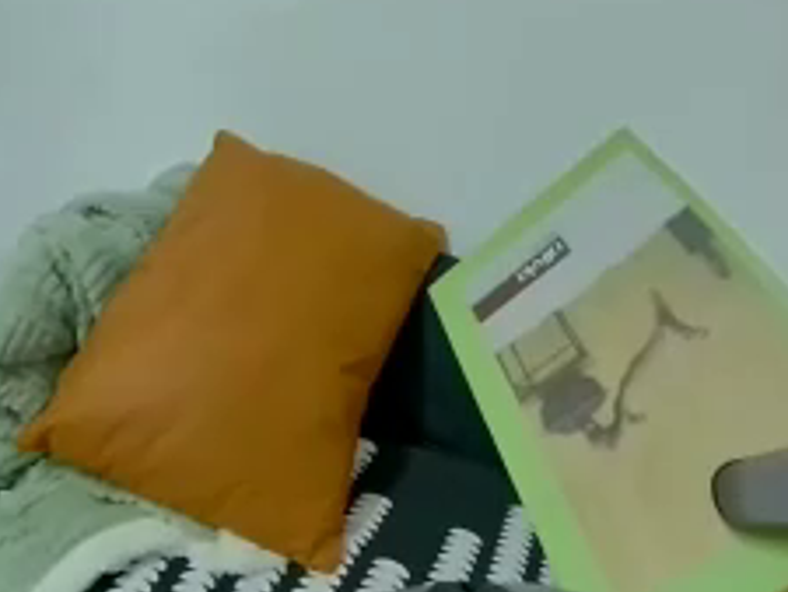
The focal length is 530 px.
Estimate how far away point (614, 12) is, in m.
0.651
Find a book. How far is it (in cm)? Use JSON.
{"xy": [656, 369], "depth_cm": 23.2}
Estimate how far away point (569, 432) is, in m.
0.244
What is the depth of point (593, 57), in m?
0.681
